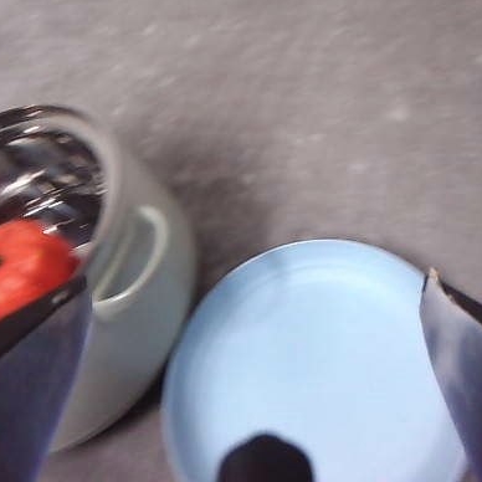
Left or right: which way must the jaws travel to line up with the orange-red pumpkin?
Left
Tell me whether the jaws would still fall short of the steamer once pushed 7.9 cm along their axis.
Yes
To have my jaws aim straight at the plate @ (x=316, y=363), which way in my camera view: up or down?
Down
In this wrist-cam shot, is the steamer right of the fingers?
No
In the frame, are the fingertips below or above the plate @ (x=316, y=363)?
Above
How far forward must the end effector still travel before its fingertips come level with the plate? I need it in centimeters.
19.2 cm
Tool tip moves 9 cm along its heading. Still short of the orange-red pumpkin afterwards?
Yes
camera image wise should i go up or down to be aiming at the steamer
Down
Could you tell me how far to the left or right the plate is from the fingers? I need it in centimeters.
Right by 4.0 cm
